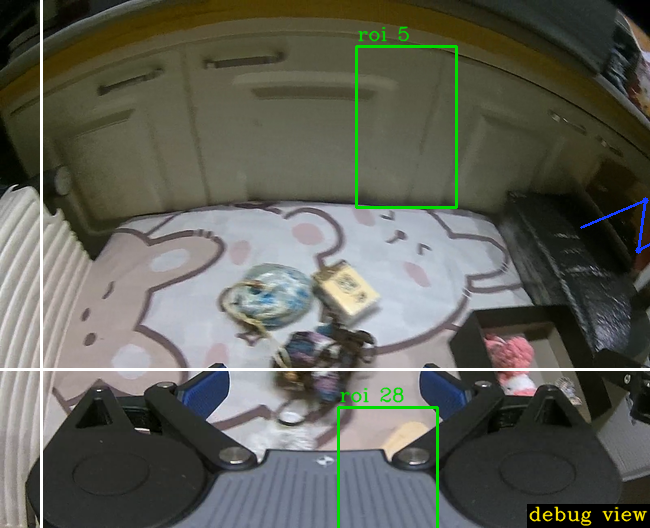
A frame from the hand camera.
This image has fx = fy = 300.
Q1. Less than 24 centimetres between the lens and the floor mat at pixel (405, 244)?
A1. no

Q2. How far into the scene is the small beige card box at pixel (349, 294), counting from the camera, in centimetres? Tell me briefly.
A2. About 37.1 centimetres.

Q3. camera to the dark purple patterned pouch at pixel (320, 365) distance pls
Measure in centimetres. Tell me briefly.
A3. The dark purple patterned pouch at pixel (320, 365) sits about 28.6 centimetres away.

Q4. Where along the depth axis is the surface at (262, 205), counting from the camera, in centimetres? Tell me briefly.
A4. Depth: 50.2 centimetres.

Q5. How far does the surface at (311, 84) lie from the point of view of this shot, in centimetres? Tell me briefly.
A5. I'd say 34.4 centimetres.

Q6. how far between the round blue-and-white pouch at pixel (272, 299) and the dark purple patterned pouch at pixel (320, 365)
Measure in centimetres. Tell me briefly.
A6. Somewhere around 10.7 centimetres.

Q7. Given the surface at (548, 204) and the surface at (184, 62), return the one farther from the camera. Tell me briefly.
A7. Farther: the surface at (548, 204)

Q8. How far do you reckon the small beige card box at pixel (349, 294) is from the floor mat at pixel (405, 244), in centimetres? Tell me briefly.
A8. Best guess: 16.2 centimetres.

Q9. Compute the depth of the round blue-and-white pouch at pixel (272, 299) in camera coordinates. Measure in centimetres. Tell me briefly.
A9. It's roughly 35.2 centimetres from the lens.

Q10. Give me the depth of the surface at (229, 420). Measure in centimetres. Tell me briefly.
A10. The camera is 28.6 centimetres from the surface at (229, 420).

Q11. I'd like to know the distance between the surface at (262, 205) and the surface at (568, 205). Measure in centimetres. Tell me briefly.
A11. It's about 62.9 centimetres.

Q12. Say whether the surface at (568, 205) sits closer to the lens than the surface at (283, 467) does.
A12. no

